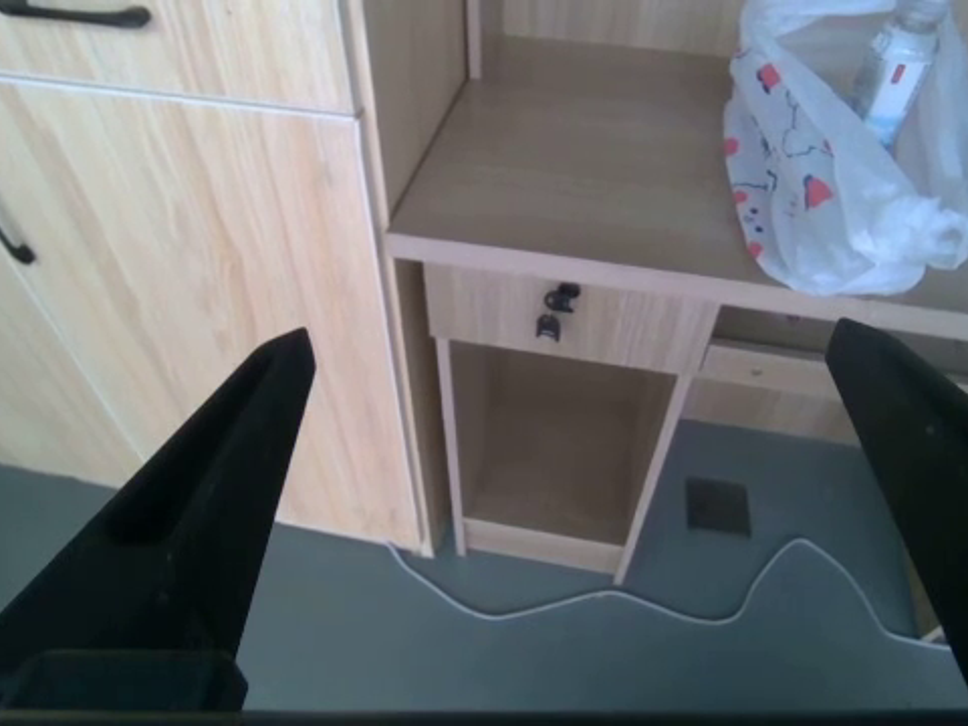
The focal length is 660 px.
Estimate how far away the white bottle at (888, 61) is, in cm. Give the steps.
True size: about 4.6 cm
Opposite edges: (868, 52), (921, 76)
Size in pixels = sqrt((921 - 868)^2 + (76 - 52)^2) = 58 px
Distance from the camera = focal length * true size / size in pixels = 660 * 4.6 / 58 = 52.3 cm
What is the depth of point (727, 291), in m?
0.550
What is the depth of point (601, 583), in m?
1.016
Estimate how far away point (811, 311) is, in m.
0.547
